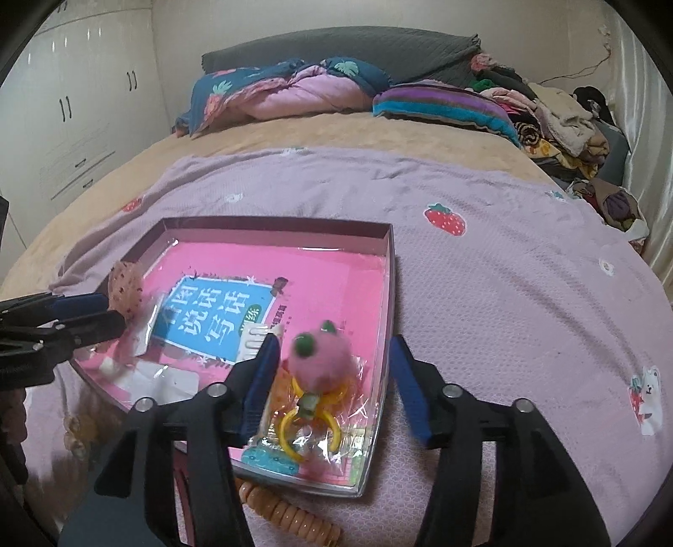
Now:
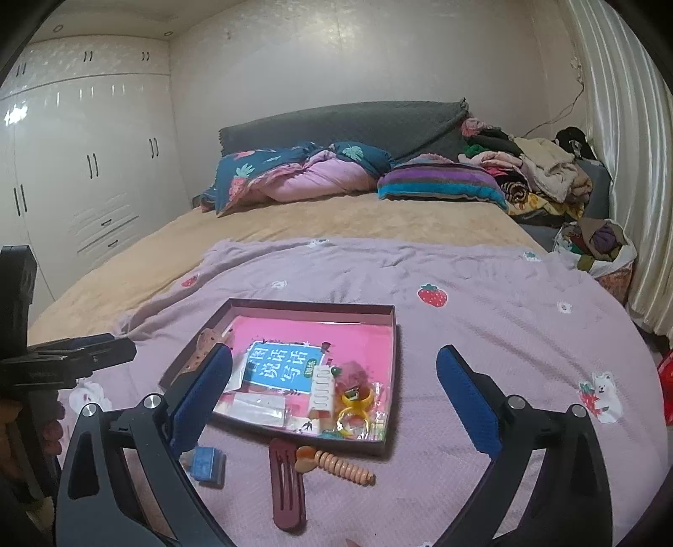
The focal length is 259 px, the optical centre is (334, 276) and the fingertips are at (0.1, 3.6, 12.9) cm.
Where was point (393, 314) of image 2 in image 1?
[390, 238]
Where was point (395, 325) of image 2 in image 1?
[392, 255]
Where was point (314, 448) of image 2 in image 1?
[240, 479]
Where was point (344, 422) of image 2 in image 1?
[294, 430]
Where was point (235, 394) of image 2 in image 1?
[137, 362]
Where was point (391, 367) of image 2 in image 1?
[385, 327]
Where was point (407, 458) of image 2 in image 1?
[404, 505]
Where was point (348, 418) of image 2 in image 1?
[301, 423]
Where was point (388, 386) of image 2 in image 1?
[377, 364]
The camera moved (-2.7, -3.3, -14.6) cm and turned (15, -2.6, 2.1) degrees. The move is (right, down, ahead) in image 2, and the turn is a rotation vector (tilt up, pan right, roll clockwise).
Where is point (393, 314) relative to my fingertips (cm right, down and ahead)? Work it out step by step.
In image 1: (390, 238)
Lens distortion: too large to triangulate
Depth ~ 37.7 cm
Right of the camera ~ 8.9 cm
Down from the camera ~ 5.7 cm
Offset = (right, down, depth) - fingertips = (8.9, 5.7, 37.7) - (0.1, 3.6, 12.9) = (8.8, 2.1, 24.8) cm
Between the fingers? no
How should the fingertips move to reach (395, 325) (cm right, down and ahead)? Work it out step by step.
In image 1: (392, 255)
Lens distortion: too large to triangulate
Depth ~ 35.3 cm
Right of the camera ~ 8.5 cm
Down from the camera ~ 6.9 cm
Offset = (right, down, depth) - fingertips = (8.5, 6.9, 35.3) - (0.1, 3.6, 12.9) = (8.4, 3.3, 22.4) cm
Between the fingers? no
